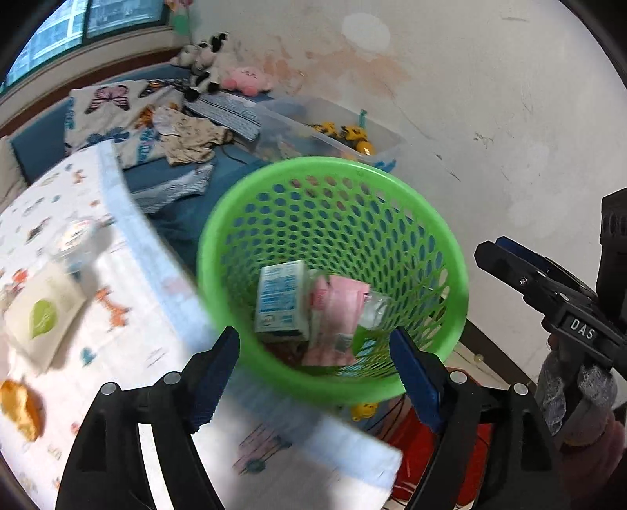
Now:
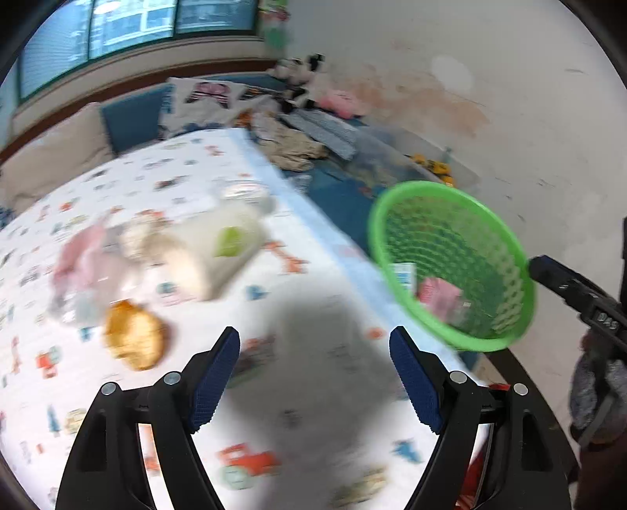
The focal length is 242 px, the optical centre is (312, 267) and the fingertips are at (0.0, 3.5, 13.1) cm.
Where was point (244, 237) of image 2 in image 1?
[56, 304]
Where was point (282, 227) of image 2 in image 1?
[113, 266]
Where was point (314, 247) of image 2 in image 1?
[139, 287]
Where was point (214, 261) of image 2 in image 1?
[33, 343]
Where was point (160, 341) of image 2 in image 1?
[35, 416]
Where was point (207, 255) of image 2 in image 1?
[24, 340]
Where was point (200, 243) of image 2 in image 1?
[19, 326]
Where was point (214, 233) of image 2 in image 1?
[30, 309]
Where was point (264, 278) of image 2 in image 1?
[94, 338]
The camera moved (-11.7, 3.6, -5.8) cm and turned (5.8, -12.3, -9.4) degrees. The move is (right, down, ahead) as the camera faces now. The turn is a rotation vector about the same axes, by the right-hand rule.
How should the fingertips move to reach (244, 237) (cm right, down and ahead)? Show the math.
Match in image 1: (56, 304)
Lens distortion: too large to triangulate
Depth by eye ≈ 19.9 cm
Right of the camera ≈ -5.8 cm
Down from the camera ≈ -2.5 cm
Offset = (right, down, depth) - fingertips = (-5.8, -2.5, 19.9) - (0.0, 3.5, 13.1) = (-5.8, -6.0, 6.8) cm
Would the fingertips close on that exact spot? no
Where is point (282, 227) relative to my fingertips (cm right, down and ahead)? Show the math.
Match in image 1: (113, 266)
Lens distortion: too large to triangulate
Depth by eye ≈ 27.3 cm
Right of the camera = (x - centre x) × depth / focal length = (282 - 312) × 27.3 / 242 = -3.4 cm
Down from the camera = (y - centre y) × depth / focal length = (227 - 267) × 27.3 / 242 = -4.5 cm
Offset = (right, down, depth) - fingertips = (-3.4, -4.5, 27.3) - (0.0, 3.5, 13.1) = (-3.4, -8.0, 14.2) cm
Would the fingertips close on that exact spot? no
